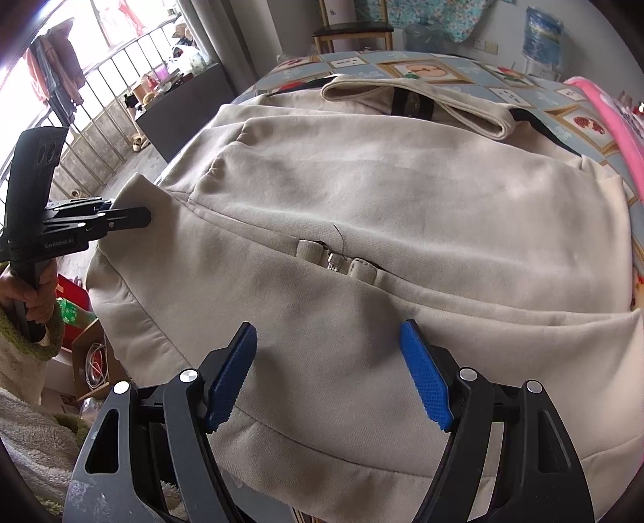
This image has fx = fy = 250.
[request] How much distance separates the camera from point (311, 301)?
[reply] around 12.9 centimetres
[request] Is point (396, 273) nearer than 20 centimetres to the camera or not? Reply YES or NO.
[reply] YES
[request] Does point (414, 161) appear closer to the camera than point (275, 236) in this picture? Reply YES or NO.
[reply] NO
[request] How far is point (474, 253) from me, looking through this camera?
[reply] around 12.2 centimetres
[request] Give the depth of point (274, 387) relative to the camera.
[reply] around 11.2 centimetres
